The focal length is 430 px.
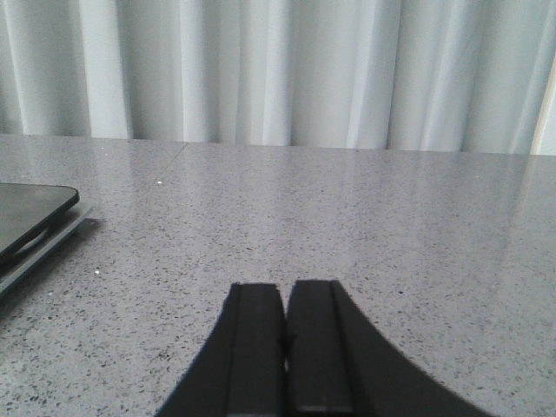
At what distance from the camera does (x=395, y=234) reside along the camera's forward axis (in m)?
0.41

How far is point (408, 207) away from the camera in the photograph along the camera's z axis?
46.9 cm

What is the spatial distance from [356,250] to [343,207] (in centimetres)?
9.8

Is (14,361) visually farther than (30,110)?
No

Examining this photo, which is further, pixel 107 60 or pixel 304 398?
pixel 107 60

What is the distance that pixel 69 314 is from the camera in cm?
27.5

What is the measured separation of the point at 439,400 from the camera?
64 mm

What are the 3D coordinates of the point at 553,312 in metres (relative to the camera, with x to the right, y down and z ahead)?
(0.192, 0.079, 0.298)

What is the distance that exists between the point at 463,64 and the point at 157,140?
49.2 cm

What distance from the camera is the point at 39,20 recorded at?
0.64 m

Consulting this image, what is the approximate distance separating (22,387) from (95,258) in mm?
130

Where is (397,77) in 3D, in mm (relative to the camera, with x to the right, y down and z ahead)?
(191, -188, 670)

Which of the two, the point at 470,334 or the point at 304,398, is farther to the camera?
the point at 470,334

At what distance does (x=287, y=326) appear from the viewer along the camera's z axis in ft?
0.30

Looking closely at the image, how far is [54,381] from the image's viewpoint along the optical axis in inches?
8.83

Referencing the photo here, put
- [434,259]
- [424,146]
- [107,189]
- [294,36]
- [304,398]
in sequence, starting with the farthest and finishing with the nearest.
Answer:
[424,146], [294,36], [107,189], [434,259], [304,398]

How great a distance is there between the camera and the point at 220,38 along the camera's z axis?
2.166 feet

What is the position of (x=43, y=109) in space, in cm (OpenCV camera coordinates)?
(-37.0, -14.3, 69.1)

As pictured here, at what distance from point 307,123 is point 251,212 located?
30.7cm

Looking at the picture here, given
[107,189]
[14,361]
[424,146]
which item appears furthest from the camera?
[424,146]

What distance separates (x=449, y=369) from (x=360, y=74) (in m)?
0.51

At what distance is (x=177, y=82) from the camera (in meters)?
0.68

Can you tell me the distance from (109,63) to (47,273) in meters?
0.43
